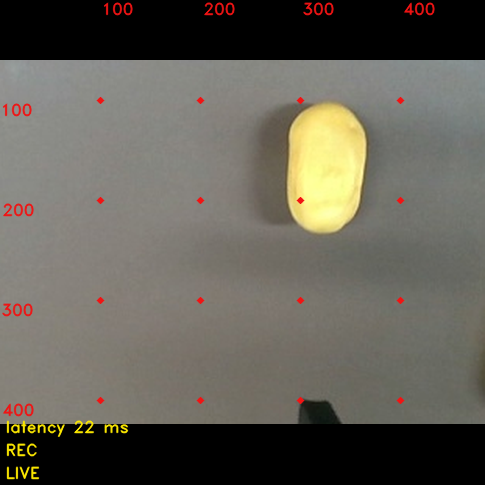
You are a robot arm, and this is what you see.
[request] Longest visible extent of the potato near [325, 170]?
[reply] 0.091 m
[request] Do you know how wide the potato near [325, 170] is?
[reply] 0.052 m
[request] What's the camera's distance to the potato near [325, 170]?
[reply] 0.406 m
